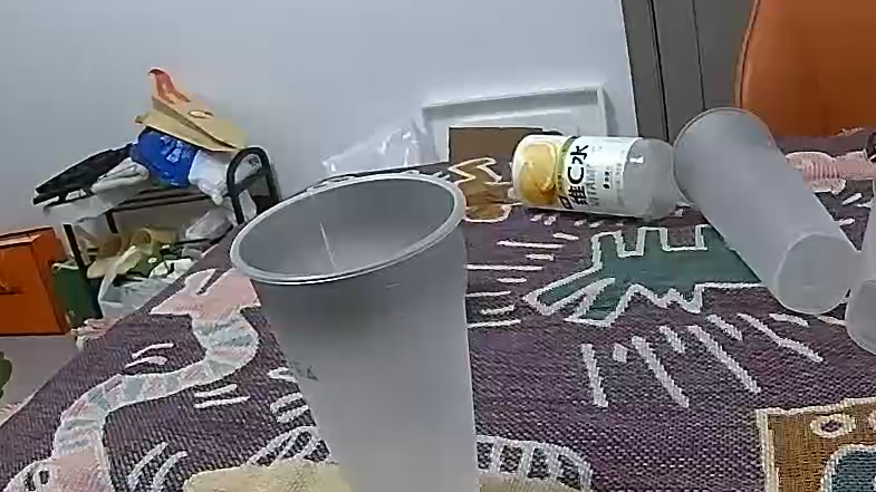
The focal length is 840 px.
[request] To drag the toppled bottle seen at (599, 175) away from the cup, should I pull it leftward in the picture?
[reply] No
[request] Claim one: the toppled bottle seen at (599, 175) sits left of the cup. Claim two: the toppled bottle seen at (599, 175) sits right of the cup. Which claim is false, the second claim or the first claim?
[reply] The first claim
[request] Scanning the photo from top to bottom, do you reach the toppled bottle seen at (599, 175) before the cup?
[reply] Yes
